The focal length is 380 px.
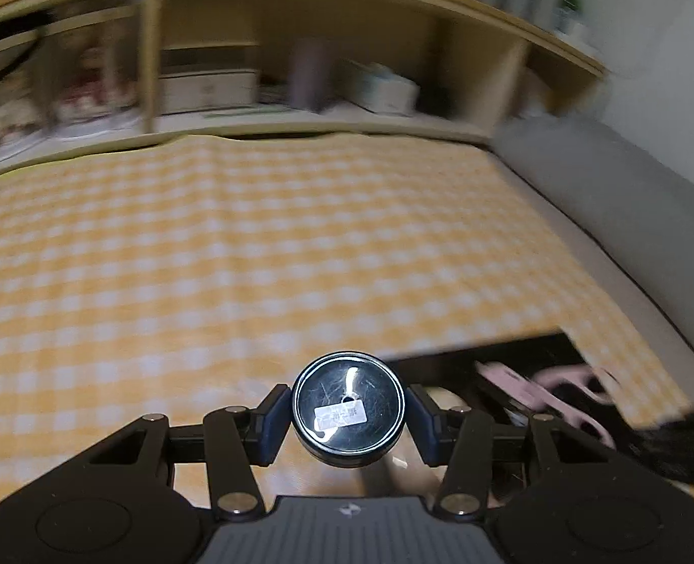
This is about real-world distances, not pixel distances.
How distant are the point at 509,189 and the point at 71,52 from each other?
0.817 meters

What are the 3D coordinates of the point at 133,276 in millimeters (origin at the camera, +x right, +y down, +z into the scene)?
(-207, -8, 325)

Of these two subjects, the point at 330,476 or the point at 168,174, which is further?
the point at 168,174

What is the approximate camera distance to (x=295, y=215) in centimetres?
44.2

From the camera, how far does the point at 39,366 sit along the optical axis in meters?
0.232

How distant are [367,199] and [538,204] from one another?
0.348 meters

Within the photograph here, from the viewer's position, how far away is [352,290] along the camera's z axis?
1.224 feet

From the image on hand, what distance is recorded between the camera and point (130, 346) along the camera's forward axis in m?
0.273

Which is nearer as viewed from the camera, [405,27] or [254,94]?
[254,94]

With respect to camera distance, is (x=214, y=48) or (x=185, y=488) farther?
(x=214, y=48)

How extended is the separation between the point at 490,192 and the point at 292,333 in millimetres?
440

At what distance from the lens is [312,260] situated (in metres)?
0.394

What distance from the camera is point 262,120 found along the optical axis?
0.578 metres

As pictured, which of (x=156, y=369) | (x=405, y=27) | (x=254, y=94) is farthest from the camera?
(x=405, y=27)

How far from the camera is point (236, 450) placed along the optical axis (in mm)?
80

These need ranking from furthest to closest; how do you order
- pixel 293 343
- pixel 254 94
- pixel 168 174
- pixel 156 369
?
pixel 254 94 → pixel 168 174 → pixel 293 343 → pixel 156 369

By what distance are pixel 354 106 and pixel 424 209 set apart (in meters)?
0.350

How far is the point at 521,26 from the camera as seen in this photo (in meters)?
0.574

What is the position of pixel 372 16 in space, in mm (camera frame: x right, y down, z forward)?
(57, -613, 711)

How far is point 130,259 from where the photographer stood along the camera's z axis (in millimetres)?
340

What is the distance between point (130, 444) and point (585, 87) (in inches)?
46.16

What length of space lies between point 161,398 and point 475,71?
2.916 feet

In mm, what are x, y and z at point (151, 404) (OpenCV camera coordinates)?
(-147, 89, 245)
